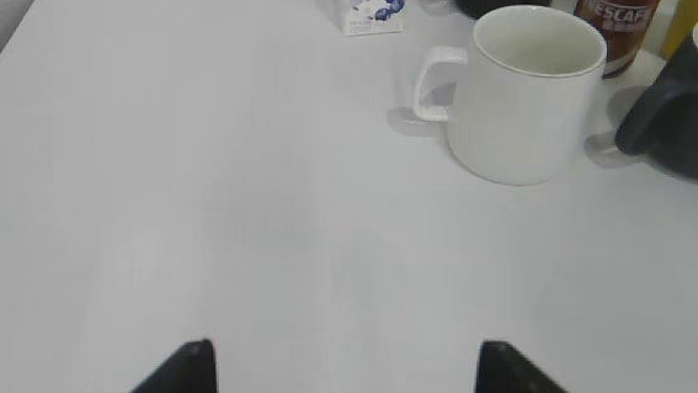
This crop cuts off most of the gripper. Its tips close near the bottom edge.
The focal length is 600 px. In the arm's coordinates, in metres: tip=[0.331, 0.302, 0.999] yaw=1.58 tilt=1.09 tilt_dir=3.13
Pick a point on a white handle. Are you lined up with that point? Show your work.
White handle: at (437, 54)
Going straight down, the gripper lands: below the picture
Offset right in the picture: about 0.070 m
Offset up in the picture: about 0.290 m
Picture right, in the arm's axes = (cos(yaw), sin(yaw)) = (cos(1.58), sin(1.58)) = (-0.009, 1.000)
Picture up, in the arm's axes = (-sin(yaw), cos(yaw)) = (-1.000, -0.009)
Move = offset right * picture right + offset up * picture up = 0.070 * (-0.009, 1.000) + 0.290 * (-1.000, -0.009) = (-0.291, 0.067) m
New position = tip + move = (0.331, 0.302) + (-0.291, 0.067) = (0.040, 0.369) m
Length of the move = sqrt((-0.291)^2 + 0.067^2) = 0.299 m
Lined up (within 0.02 m)? 0.299 >= 0.02, so no
